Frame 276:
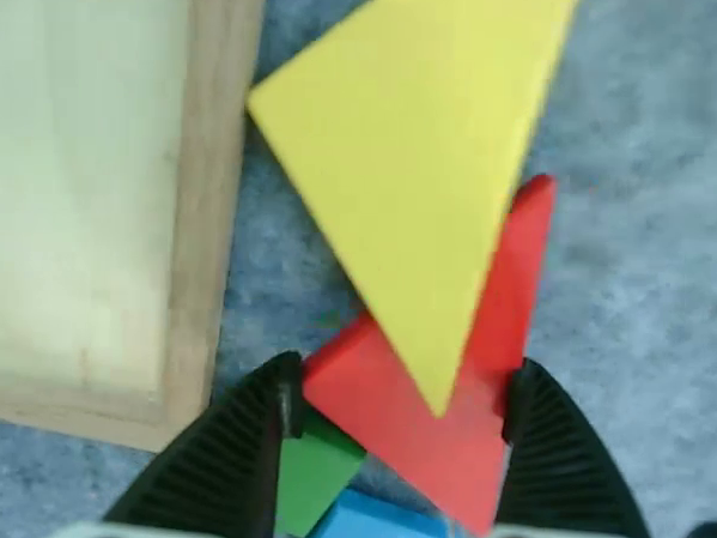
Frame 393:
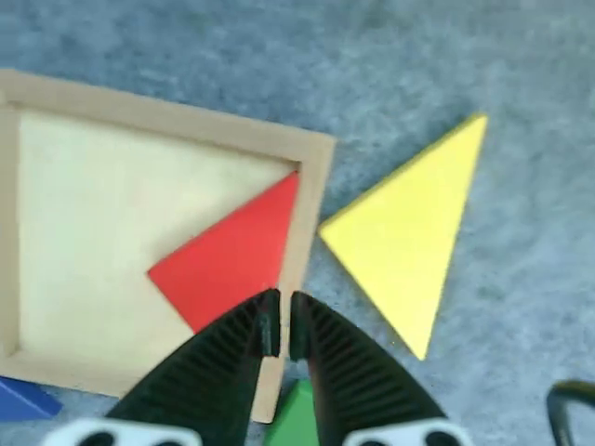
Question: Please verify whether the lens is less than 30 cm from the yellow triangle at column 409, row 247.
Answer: yes

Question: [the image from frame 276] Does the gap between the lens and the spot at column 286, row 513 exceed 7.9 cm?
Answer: yes

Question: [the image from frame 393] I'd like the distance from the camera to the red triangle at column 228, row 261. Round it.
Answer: 15 cm

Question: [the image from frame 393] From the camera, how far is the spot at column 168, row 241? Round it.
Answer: 16 cm

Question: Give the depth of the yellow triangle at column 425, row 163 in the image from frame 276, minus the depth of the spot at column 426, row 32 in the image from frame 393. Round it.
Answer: -5 cm

